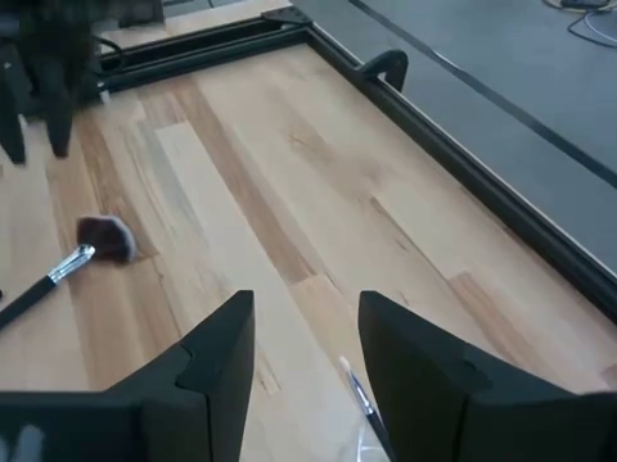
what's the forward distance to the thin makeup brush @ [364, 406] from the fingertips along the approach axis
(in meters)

about 0.146 m

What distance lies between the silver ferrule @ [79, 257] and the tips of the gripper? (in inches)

about 13.1 in

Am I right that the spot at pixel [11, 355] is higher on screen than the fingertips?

no

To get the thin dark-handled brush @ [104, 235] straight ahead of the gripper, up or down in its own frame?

down

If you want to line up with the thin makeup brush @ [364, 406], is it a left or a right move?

right

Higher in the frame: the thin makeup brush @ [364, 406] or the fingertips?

the fingertips

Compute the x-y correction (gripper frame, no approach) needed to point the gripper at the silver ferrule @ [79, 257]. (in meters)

0.186 m to the left, 0.102 m down

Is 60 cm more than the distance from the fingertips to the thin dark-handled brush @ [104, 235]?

yes

